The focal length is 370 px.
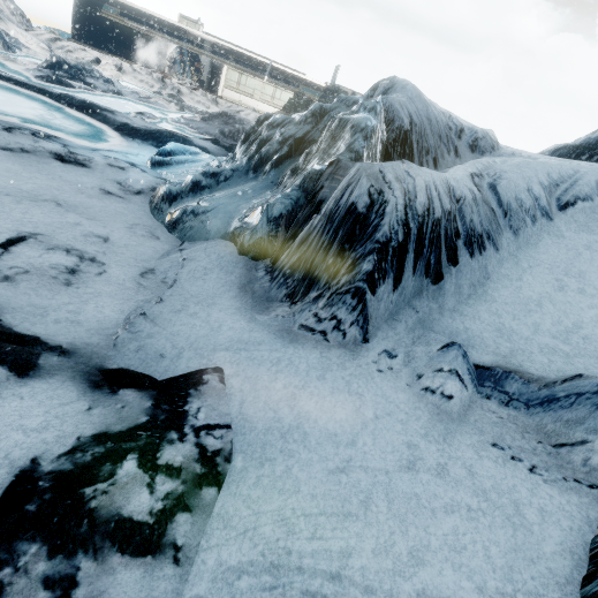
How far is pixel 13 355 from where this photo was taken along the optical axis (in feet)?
13.4

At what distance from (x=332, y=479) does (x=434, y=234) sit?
158 inches

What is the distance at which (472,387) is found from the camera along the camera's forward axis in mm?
4527

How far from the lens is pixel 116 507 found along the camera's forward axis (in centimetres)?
298

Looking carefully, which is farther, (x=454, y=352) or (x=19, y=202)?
(x=19, y=202)

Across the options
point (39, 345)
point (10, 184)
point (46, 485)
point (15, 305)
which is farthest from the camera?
point (10, 184)

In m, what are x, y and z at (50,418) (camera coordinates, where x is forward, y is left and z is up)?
(3.58, 2.51, -1.21)

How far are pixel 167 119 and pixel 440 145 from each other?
63.2ft

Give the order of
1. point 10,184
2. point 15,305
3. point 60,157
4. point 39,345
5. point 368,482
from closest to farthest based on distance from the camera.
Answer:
point 368,482
point 39,345
point 15,305
point 10,184
point 60,157

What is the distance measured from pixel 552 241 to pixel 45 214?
33.4 feet

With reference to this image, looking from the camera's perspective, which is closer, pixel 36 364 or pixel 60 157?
pixel 36 364

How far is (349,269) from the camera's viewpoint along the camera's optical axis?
17.9 feet

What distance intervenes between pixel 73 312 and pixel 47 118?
14573 millimetres

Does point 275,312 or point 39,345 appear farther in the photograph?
point 275,312

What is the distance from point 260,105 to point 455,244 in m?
37.8

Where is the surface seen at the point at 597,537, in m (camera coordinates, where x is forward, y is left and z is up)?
(2.97, -2.40, -1.93)

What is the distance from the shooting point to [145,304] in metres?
6.16

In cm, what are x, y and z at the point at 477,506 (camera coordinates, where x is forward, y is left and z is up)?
(332, -162, -189)

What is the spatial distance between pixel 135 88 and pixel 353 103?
94.7ft

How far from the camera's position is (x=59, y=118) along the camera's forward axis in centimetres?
1594

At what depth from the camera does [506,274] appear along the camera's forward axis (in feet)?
21.0

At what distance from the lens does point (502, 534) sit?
3.11 meters

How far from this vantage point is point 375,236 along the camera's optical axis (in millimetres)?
5389
